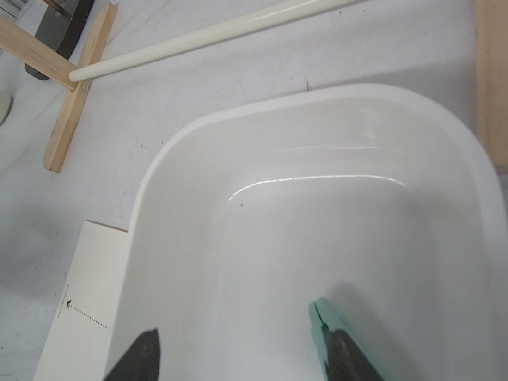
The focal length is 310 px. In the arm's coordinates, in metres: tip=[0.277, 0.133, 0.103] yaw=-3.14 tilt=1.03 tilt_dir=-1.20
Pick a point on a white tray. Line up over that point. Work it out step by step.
White tray: at (146, 190)
Going straight down, the gripper lands at: (317, 344)
Offset right in the image ≈ -0.076 m
Offset up in the image ≈ 0.072 m
Image right, in the arm's axes = (cos(yaw), sin(yaw)) = (cos(-3.14), sin(-3.14)) = (-1.000, -0.002)
Image up, in the arm's axes = (-sin(yaw), cos(yaw)) = (0.002, -1.000)
Move = offset right × image right + offset up × image up = -0.076 × (-1.000, -0.002) + 0.072 × (0.002, -1.000) = (0.076, -0.072) m
Goal = tip + move = (0.277, 0.133) + (0.076, -0.072) = (0.353, 0.061) m
Distance to move = √(0.076² + (-0.072)²) = 0.105 m
Already lined up (within 0.02 m)? 0.105 ≥ 0.02, so no
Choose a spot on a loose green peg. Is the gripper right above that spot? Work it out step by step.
Loose green peg: at (320, 316)
Going straight down, the gripper lands at: (317, 344)
Offset right in the image ≈ 0.004 m
Offset up in the image ≈ 0.011 m
Image right, in the arm's axes = (cos(yaw), sin(yaw)) = (cos(-3.14), sin(-3.14)) = (-1.000, -0.002)
Image up, in the arm's axes = (-sin(yaw), cos(yaw)) = (0.002, -1.000)
Move = offset right × image right + offset up × image up = 0.004 × (-1.000, -0.002) + 0.011 × (0.002, -1.000) = (-0.004, -0.011) m
Goal = tip + move = (0.277, 0.133) + (-0.004, -0.011) = (0.273, 0.122) m
Distance to move = √((-0.004)² + (-0.011)²) = 0.012 m
Lined up (within 0.02 m)? 0.012 < 0.02, so yes
